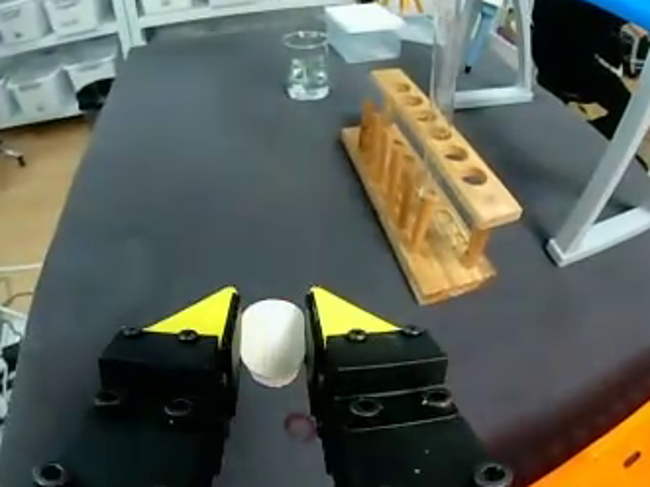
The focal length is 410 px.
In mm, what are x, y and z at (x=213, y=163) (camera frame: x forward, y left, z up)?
(446, 125, 87)

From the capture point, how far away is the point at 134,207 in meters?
0.39

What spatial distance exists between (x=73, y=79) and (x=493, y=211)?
217.2 cm

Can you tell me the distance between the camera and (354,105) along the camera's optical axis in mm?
537

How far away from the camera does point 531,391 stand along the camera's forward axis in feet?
0.86

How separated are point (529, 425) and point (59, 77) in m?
2.28

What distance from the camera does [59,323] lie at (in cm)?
29.3

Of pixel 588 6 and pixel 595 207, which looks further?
pixel 588 6

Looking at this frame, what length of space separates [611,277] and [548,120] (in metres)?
0.28

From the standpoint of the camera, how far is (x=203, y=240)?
368 mm

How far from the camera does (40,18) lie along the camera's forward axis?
1.42 metres

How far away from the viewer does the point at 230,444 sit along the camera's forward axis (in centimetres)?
24.3

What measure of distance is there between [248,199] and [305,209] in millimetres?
59

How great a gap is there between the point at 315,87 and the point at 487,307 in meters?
0.37

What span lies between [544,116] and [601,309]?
325mm

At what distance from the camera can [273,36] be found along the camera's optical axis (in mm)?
738

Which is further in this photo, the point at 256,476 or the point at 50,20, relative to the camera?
the point at 50,20

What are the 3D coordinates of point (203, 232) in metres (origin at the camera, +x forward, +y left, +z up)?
(0.374, 0.112, 0.008)

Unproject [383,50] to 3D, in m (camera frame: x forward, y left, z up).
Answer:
(0.637, -0.105, 0.318)

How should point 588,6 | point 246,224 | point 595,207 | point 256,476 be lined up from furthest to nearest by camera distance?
point 588,6 → point 246,224 → point 595,207 → point 256,476

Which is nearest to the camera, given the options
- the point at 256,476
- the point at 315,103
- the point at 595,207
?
the point at 256,476

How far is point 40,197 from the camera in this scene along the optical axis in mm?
1506

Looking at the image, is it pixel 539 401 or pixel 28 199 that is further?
pixel 28 199
